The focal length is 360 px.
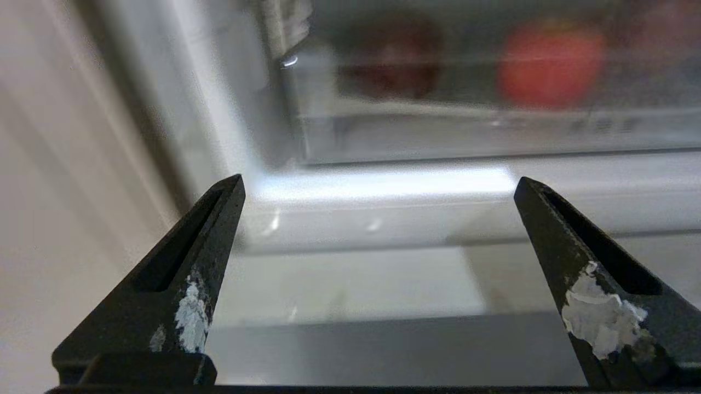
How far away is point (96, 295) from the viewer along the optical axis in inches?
13.20
